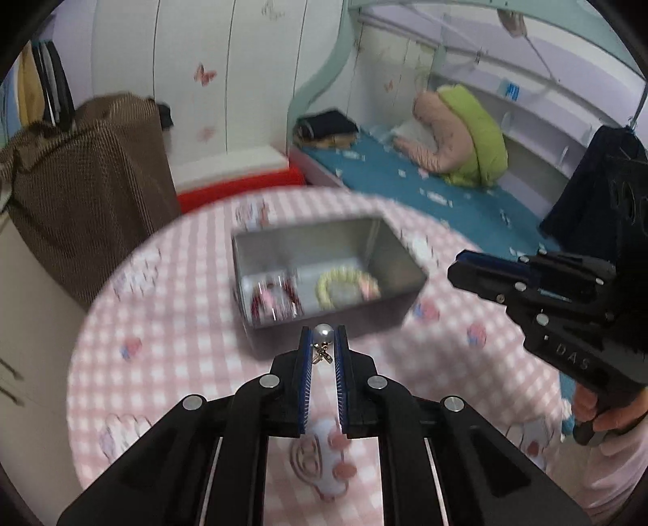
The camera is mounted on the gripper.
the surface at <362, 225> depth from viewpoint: 9.8 inches
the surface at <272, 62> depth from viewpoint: 39.3 inches
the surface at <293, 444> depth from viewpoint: 6.0 inches
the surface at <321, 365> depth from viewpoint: 7.9 inches
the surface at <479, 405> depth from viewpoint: 7.0 inches
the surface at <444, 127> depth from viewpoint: 43.6 inches
